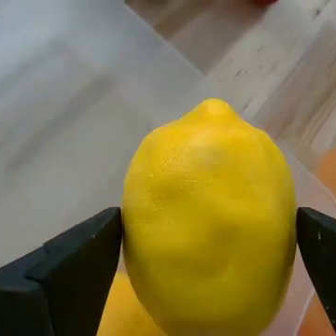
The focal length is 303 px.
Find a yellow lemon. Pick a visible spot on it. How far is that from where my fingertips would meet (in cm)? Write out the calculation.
Where the fingertips would meet: at (213, 223), depth ≈ 11.0 cm
Yellow lemon: at (209, 215), depth ≈ 8.9 cm
Ahead = object depth − fingertip depth = 8.9 − 11.0 = -2.1 cm
Right of the fingertips ≈ -0.3 cm
Down from the fingertips ≈ -0.6 cm
Distance = √(ahead² + right² + down²) = √((-2.1)² + (-0.3)² + (-0.6)²) = 2.2 cm
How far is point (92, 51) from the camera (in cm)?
23.0
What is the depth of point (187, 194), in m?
0.091
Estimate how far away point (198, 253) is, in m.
0.089
